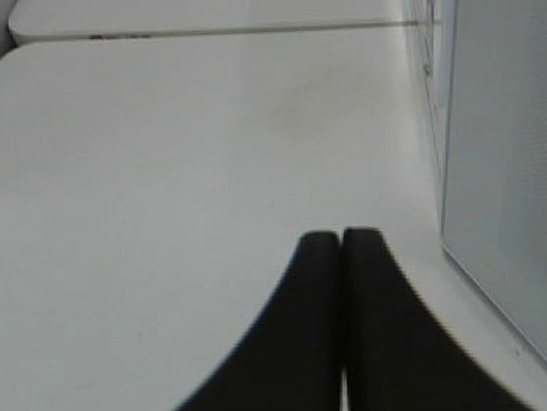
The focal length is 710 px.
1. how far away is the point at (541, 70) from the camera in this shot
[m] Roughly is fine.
0.27 meters.
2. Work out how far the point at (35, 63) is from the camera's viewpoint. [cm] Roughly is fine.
62 centimeters.
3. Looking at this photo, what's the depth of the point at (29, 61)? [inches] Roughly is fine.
24 inches.
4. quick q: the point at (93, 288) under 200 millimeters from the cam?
No.
